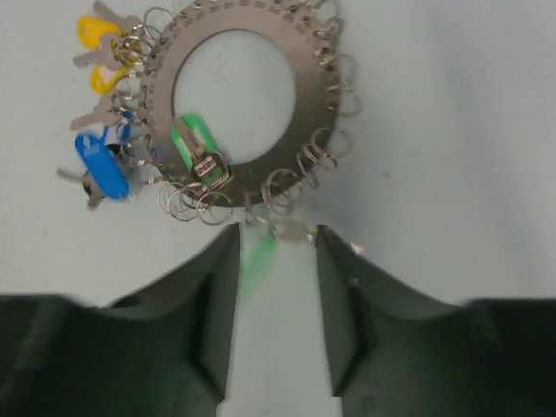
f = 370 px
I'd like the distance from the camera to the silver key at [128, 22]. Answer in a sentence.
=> The camera is separated from the silver key at [128, 22] by 27.9 cm.
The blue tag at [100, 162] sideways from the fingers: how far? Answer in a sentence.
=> I need to move sideways to line up with the blue tag at [100, 162], and the move is 12.1 cm left.
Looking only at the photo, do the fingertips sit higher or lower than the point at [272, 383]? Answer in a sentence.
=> The fingertips are higher in the photo.
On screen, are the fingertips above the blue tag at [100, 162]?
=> No.
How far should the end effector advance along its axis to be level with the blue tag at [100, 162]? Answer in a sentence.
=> Measured along the approach axis, the fingertips are short of the blue tag at [100, 162] by 9.2 cm.
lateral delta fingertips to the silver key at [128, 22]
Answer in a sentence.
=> Centering the tool tip on the silver key at [128, 22] calls for a sideways translation of 11.5 cm left.
